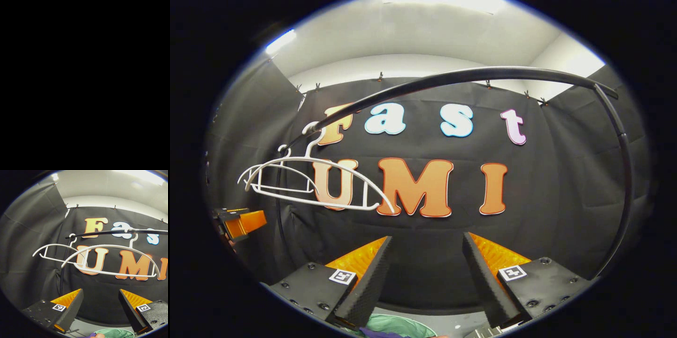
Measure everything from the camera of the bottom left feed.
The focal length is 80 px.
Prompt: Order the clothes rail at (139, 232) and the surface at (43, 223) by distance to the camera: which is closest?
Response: clothes rail at (139, 232)

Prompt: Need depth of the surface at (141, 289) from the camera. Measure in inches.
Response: 18.0

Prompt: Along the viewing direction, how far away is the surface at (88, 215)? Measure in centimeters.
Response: 81.8

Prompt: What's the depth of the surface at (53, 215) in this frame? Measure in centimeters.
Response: 69.8

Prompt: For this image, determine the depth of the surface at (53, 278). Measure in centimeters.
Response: 74.9

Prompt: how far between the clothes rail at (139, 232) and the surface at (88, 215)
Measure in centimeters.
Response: 78.6

